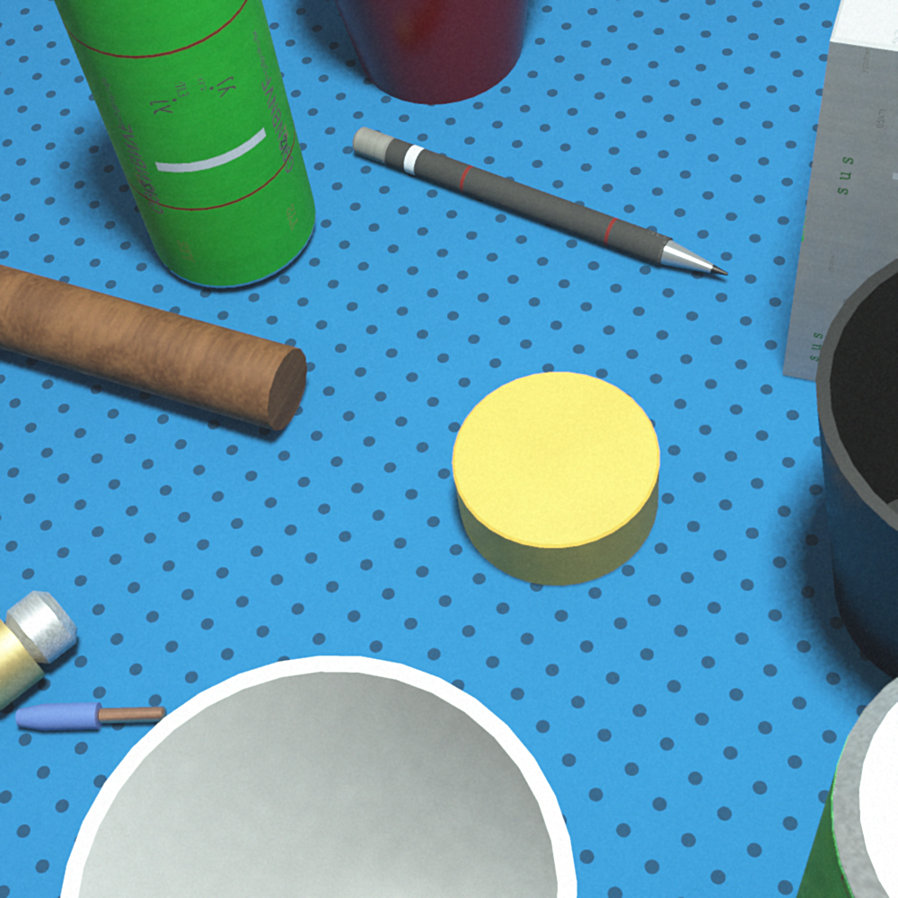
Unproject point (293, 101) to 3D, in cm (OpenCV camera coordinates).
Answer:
(-5.3, -11.9, 52.7)

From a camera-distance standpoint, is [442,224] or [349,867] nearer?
[349,867]

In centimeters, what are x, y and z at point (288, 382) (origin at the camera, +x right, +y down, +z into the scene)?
(-4.6, -1.9, 44.5)

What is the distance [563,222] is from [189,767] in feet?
0.789

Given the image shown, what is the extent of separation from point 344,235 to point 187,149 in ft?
0.251

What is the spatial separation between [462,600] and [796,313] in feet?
0.395

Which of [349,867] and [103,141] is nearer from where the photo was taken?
[349,867]

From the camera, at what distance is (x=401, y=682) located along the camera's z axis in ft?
0.941

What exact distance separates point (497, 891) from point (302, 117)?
288 mm

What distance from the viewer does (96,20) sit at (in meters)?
0.391

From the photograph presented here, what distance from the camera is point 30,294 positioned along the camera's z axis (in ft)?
1.506

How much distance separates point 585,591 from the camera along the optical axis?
16.40 inches

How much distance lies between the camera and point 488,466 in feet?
1.358

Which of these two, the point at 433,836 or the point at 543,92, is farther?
the point at 543,92

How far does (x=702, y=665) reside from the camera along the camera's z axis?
1.318ft

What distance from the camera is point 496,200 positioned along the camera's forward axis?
0.487 m

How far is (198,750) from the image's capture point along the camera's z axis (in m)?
0.295
